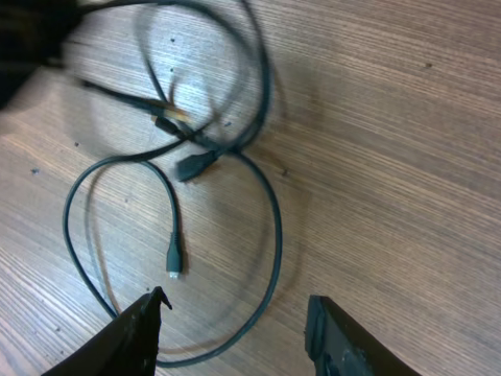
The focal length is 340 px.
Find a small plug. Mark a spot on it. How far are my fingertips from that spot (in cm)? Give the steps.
Where the fingertips would meet: pixel (236, 311), depth ≈ 9.5 cm
Small plug: pixel (174, 254), depth ≈ 33.3 cm
Ahead = object depth - fingertip depth = 33.3 - 9.5 = 23.8 cm
Right of the fingertips ≈ -6.2 cm
Down from the fingertips ≈ 3.1 cm
Distance = √(ahead² + right² + down²) = √(23.8² + (-6.2)² + 3.1²) = 24.8 cm
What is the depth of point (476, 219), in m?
0.250
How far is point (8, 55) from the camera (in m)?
0.161
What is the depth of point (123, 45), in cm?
35.7
